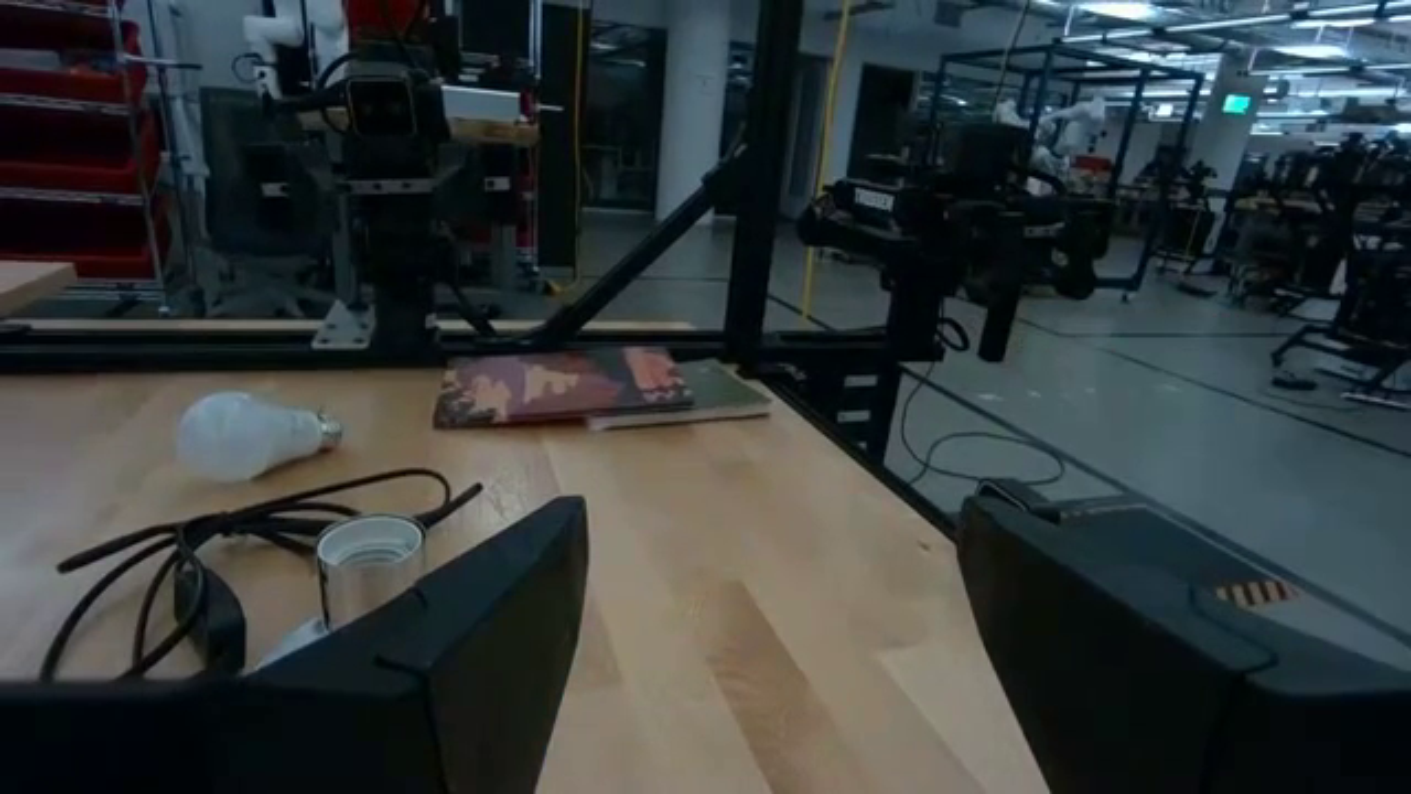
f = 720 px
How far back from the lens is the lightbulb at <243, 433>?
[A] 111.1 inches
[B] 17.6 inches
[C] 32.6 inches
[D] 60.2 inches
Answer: B
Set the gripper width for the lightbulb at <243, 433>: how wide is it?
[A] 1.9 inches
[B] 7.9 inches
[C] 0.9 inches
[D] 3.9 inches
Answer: A
